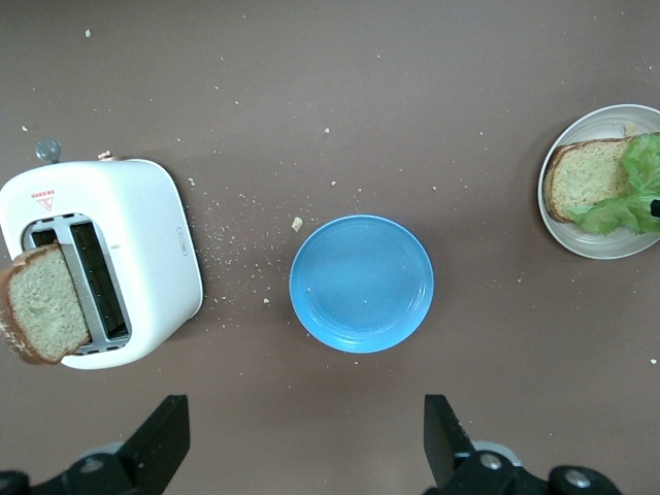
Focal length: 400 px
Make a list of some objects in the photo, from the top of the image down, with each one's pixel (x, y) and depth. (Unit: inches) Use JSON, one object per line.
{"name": "white plate", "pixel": [609, 122], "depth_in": 20.0}
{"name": "green lettuce leaf", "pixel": [640, 161], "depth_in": 19.4}
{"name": "bread slice", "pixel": [589, 172], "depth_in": 20.0}
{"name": "white toaster", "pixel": [121, 228], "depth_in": 15.8}
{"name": "blue plate", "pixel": [360, 283], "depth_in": 22.2}
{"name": "bread slice", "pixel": [42, 320], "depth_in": 14.7}

